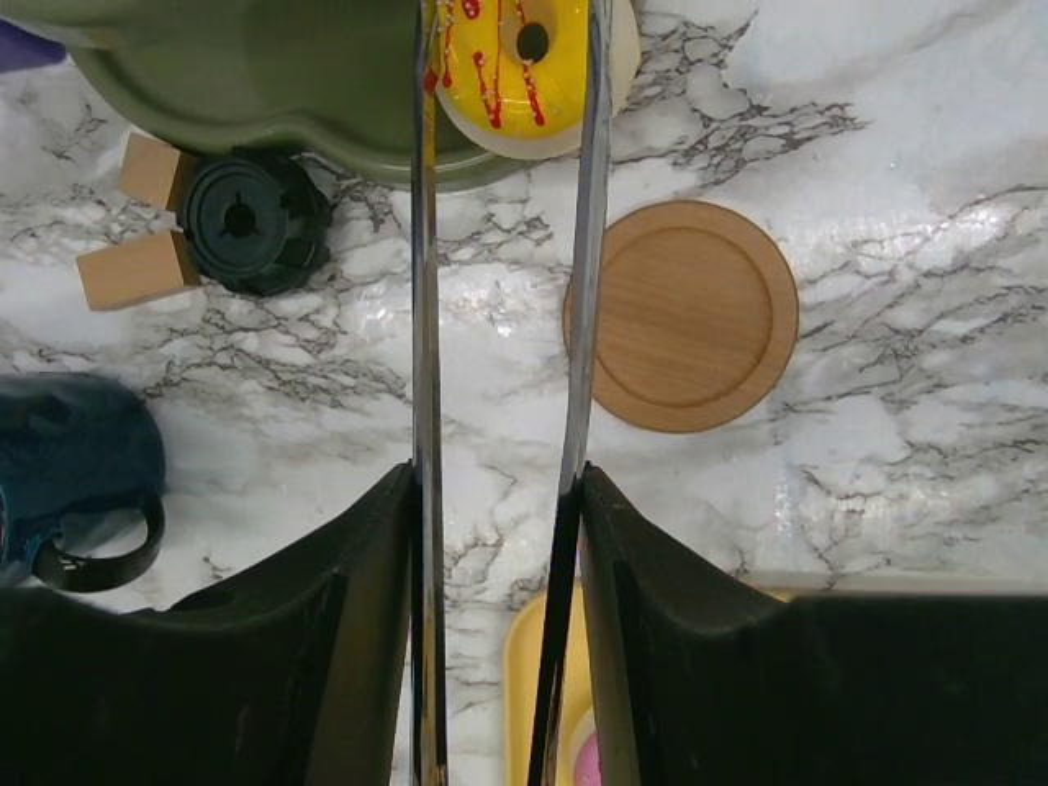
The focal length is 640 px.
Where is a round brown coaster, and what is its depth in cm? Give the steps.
Location: (696, 315)
Opposite edges: (689, 432), (706, 204)
Apparent size = √((706 - 689)² + (432 - 204)²) = 229 px
Actual size ≈ 8.8 cm
Distance = focal length × actual size / apparent size = 640 × 8.8 / 229 = 24.6 cm
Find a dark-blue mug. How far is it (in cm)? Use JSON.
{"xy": [74, 475], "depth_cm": 25.1}
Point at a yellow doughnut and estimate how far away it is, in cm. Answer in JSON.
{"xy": [518, 79], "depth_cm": 18.8}
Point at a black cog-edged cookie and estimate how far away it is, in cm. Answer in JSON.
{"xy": [254, 216], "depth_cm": 25.0}
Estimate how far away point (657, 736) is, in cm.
6.2
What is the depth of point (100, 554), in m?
0.315
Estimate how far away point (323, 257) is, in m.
0.269
